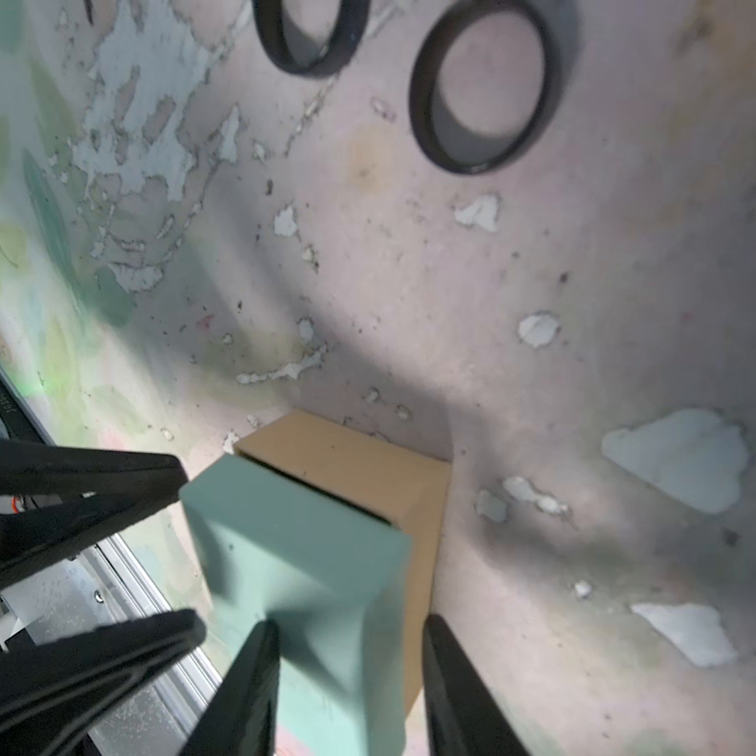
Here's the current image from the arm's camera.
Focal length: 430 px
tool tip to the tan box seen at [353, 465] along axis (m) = 0.023
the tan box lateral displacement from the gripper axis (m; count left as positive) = -0.003
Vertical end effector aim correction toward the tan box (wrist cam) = up
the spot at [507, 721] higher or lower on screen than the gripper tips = lower
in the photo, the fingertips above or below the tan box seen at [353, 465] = below
